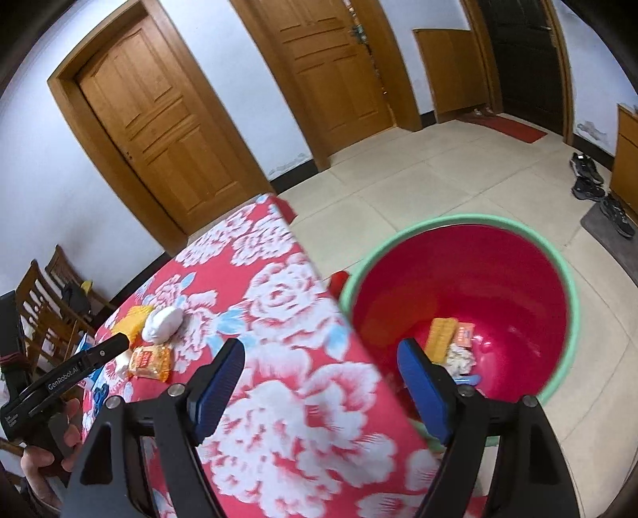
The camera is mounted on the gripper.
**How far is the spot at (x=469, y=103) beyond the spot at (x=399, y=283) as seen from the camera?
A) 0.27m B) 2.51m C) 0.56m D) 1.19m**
D

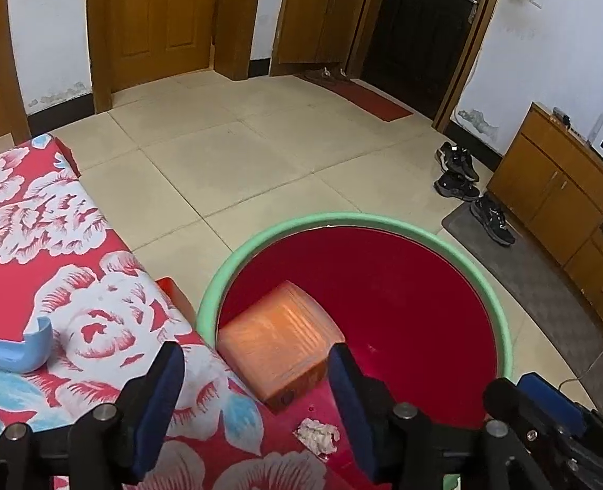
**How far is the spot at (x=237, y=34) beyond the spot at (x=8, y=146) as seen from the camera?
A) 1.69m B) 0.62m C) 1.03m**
B

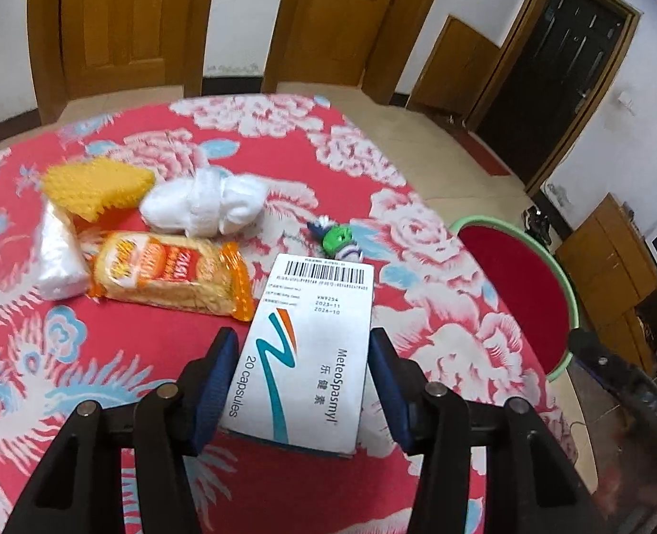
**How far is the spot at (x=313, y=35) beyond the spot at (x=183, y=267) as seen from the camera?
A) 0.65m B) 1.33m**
B

